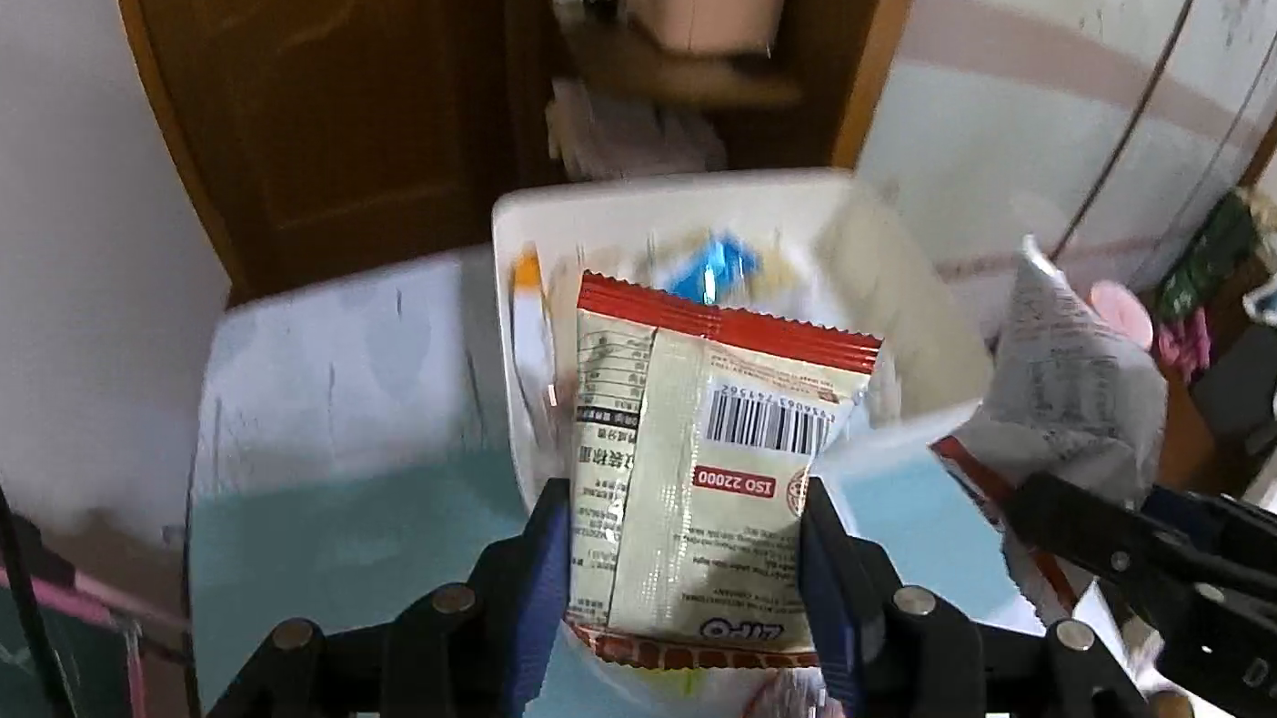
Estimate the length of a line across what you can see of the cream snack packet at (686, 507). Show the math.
True span ≈ 7.0 cm
Edges: (656, 639), (732, 308)
Apparent span = √((732 − 656)² + (639 − 308)²) = 340 px
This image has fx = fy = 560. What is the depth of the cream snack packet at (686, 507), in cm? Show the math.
Depth = focal length × true span ÷ apparent span = 560 × 7.0 ÷ 340 = 11.5 cm
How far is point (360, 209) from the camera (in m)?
1.176
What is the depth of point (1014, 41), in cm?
59.1
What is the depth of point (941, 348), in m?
0.383
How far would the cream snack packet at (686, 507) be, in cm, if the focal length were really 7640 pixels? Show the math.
Depth = focal length × true span ÷ apparent span = 7640 × 7.0 ÷ 340 = 157.3 cm
